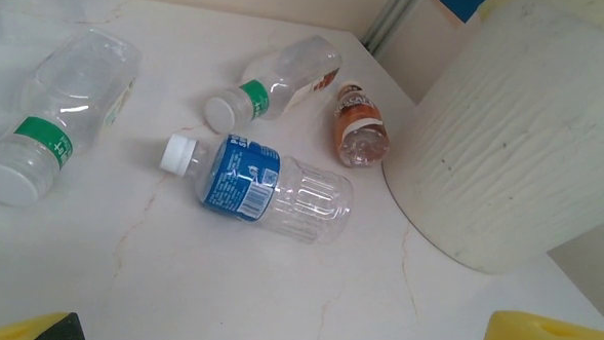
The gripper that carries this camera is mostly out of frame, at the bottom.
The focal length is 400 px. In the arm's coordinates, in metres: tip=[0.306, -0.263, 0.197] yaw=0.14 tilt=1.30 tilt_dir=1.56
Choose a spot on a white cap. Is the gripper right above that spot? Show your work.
White cap: at (178, 151)
Spot straight below the gripper: below the picture
Error right in the picture ≈ -0.022 m
Error up in the picture ≈ 0.198 m
Picture right, in the arm's axes = (cos(yaw), sin(yaw)) = (cos(0.14), sin(0.14)) = (0.990, 0.140)
Picture up, in the arm's axes = (-sin(yaw), cos(yaw)) = (-0.140, 0.990)
Move = error right × picture right + error up × picture up = -0.022 × (0.990, 0.140) + 0.198 × (-0.140, 0.990) = (-0.050, 0.193) m
New position = tip + move = (0.306, -0.263) + (-0.050, 0.193) = (0.256, -0.070) m
Length of the move = √((-0.050)² + 0.193²) = 0.199 m
Lined up (within 0.02 m)? 0.199 ≥ 0.02, so no
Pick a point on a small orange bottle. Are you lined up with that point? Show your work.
Small orange bottle: at (361, 136)
Spot straight below the gripper: below the picture
Error right in the picture ≈ 0.160 m
Error up in the picture ≈ 0.311 m
Picture right, in the arm's axes = (cos(yaw), sin(yaw)) = (cos(0.14), sin(0.14)) = (0.990, 0.140)
Picture up, in the arm's axes = (-sin(yaw), cos(yaw)) = (-0.140, 0.990)
Move = error right × picture right + error up × picture up = 0.160 × (0.990, 0.140) + 0.311 × (-0.140, 0.990) = (0.115, 0.330) m
New position = tip + move = (0.306, -0.263) + (0.115, 0.330) = (0.421, 0.067) m
Length of the move = √(0.115² + 0.330²) = 0.349 m
Lined up (within 0.02 m)? 0.349 ≥ 0.02, so no
